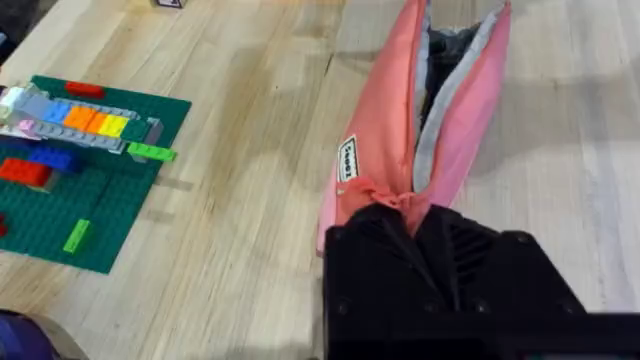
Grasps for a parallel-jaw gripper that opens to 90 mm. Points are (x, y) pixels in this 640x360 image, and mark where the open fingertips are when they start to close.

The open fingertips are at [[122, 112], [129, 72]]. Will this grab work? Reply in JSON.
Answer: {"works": false, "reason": "misses"}

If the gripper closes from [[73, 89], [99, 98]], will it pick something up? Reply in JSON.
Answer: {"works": false, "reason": "finger_hits_object"}

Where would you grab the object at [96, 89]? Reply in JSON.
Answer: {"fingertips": [[80, 107], [95, 82]]}

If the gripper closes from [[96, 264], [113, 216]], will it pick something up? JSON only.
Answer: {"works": false, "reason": "slips"}

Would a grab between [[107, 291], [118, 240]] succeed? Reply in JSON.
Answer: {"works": false, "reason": "misses"}

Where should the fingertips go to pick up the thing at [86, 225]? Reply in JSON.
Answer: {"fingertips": [[66, 235], [102, 245]]}

